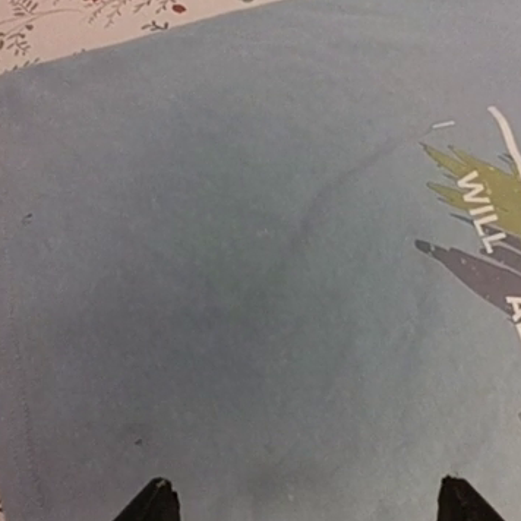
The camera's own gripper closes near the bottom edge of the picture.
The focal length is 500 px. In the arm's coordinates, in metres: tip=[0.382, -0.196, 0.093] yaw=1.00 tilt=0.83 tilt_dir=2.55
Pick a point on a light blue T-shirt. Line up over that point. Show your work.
Light blue T-shirt: pixel (322, 256)
Going straight down, the gripper lands at: (305, 475)
Error right in the picture: about 0.007 m
Error up in the picture: about 0.089 m
Picture right, in the arm's axes = (cos(yaw), sin(yaw)) = (cos(1.00), sin(1.00)) = (0.540, 0.841)
Picture up, in the arm's axes = (-sin(yaw), cos(yaw)) = (-0.841, 0.540)
Move = error right * picture right + error up * picture up = 0.007 * (0.540, 0.841) + 0.089 * (-0.841, 0.540) = (-0.071, 0.054) m
New position = tip + move = (0.382, -0.196) + (-0.071, 0.054) = (0.311, -0.142) m
Distance to move = sqrt((-0.071)^2 + 0.054^2) = 0.089 m
Lined up to begin with (within 0.02 m)? 0.089 >= 0.02, so no
